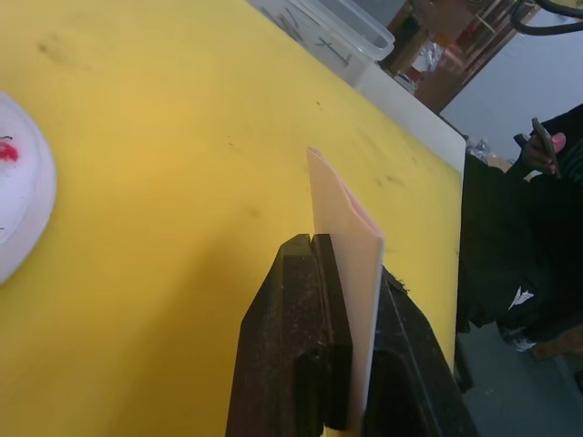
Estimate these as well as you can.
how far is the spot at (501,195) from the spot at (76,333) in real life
40.0 in
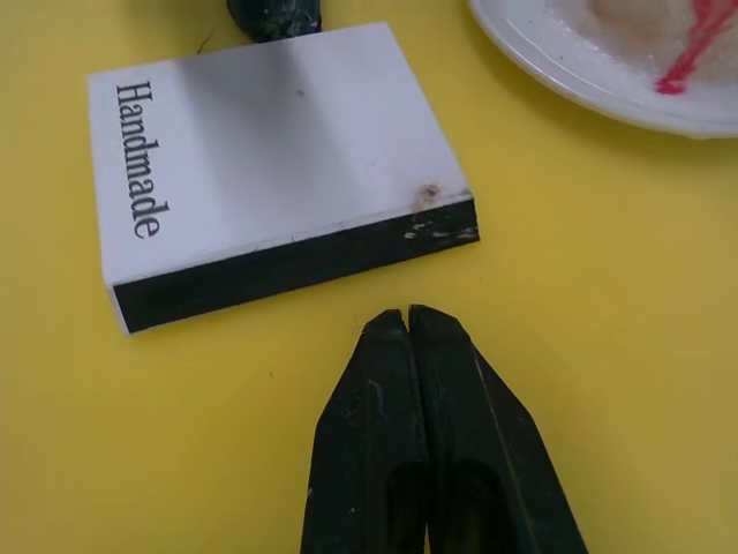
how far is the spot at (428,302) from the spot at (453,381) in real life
1.5 in
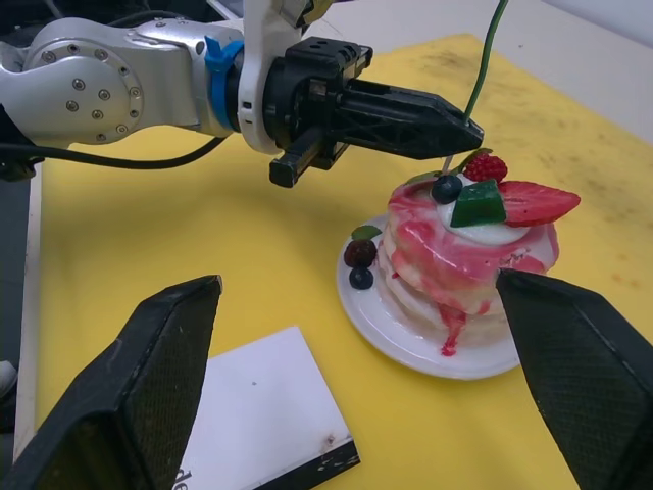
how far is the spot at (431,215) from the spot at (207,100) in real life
5.3 in
